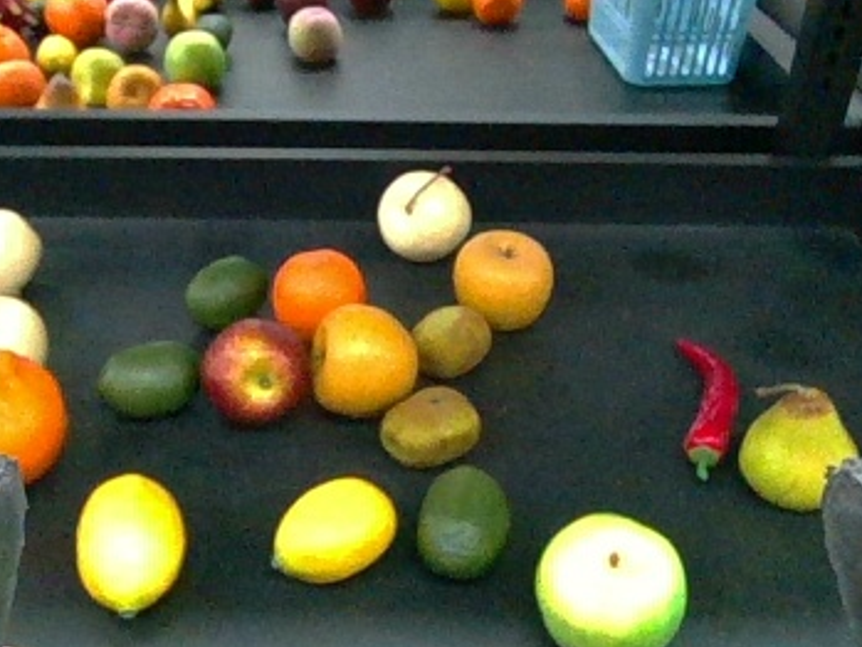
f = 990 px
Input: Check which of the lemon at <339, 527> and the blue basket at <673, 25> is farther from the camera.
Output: Out of the lemon at <339, 527> and the blue basket at <673, 25>, the one further from the camera is the blue basket.
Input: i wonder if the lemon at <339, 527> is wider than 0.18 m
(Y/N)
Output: N
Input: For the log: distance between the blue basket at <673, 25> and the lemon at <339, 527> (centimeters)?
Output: The distance from the blue basket at <673, 25> to the lemon at <339, 527> is 101.1 cm.
